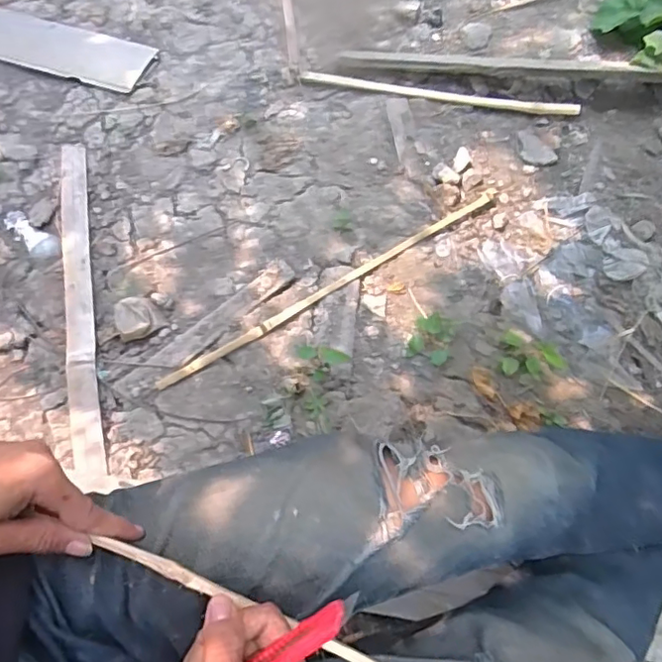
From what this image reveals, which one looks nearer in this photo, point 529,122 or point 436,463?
point 436,463

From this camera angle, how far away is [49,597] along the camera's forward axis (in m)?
0.37

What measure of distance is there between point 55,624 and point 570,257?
33.12 inches

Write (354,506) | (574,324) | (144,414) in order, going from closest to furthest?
1. (354,506)
2. (144,414)
3. (574,324)

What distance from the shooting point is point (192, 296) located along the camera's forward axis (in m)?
0.86

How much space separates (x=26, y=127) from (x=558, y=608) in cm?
103.8

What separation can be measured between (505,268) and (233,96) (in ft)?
1.89

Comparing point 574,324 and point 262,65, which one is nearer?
point 574,324

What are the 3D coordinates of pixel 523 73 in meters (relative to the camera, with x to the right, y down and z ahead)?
(0.343, -0.458, 1.002)

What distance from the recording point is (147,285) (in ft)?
2.81

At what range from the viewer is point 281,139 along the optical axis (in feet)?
3.24

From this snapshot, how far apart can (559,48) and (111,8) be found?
33.53 inches

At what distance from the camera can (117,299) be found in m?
0.85

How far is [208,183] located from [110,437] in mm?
442

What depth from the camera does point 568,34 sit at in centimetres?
104.2

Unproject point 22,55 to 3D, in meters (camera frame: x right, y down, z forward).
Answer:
(-0.565, -0.505, 1.030)

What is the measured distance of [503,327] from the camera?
84.8cm

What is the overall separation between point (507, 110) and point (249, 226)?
511mm

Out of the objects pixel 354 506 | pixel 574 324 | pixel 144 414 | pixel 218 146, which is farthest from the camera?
pixel 218 146

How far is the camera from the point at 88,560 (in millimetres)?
390

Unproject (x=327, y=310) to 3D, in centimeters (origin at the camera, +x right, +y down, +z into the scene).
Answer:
(-0.5, -3.1, 84.6)

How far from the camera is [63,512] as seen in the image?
37.1 centimetres

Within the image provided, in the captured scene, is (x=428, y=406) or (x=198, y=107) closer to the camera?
(x=428, y=406)
